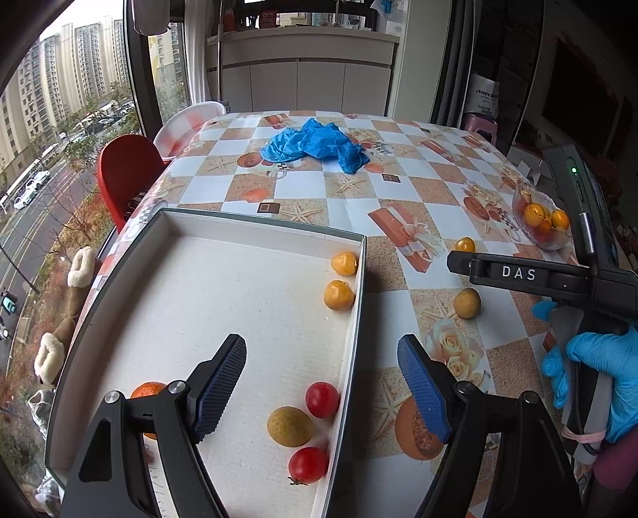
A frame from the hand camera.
Which is nearer to us in this shot, the spot at (495,132) or the spot at (459,394)? the spot at (459,394)
which one closer to camera, the spot at (342,483) or the spot at (496,135)? the spot at (342,483)
Tell me the distance from the viewpoint to the spot at (447,273). Round it. 22 centimeters
Tell me the distance from the viewpoint to the spot at (476,259). Round it. 14 centimeters
how far away is the spot at (317,425) from the camera in this shot
Round it. 14 centimeters
